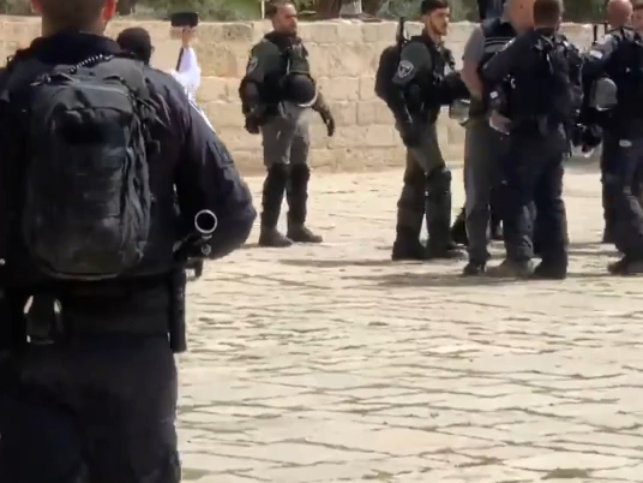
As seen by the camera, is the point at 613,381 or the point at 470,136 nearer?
the point at 613,381

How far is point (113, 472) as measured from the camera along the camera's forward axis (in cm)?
487

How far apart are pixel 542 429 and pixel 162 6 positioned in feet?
109

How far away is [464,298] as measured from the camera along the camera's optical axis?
554 inches

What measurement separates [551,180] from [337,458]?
6.32 metres

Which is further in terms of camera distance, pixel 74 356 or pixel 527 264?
pixel 527 264

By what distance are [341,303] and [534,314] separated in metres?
1.29

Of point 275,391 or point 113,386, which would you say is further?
point 275,391

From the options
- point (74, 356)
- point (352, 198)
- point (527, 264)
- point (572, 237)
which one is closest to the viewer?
point (74, 356)

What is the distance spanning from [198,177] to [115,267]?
1.15ft

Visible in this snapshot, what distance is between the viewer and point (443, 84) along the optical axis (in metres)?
15.6

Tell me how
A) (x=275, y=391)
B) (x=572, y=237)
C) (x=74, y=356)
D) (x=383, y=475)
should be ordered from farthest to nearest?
(x=572, y=237) → (x=275, y=391) → (x=383, y=475) → (x=74, y=356)

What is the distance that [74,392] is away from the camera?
4.82m

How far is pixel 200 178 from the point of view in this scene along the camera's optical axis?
4.98 meters

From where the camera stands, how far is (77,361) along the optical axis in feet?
15.8

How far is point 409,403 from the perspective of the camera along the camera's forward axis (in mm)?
9988

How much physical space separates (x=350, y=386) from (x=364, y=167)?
49.8ft

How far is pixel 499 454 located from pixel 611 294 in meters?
5.66

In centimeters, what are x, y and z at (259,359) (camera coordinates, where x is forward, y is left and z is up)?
(1149, 30, -57)

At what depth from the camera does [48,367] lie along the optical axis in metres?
4.82

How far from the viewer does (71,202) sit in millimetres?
4663

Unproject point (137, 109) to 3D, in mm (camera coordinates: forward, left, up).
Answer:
(4809, 371, 265)

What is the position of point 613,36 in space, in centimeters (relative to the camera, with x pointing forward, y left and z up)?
(1537, -190, 133)
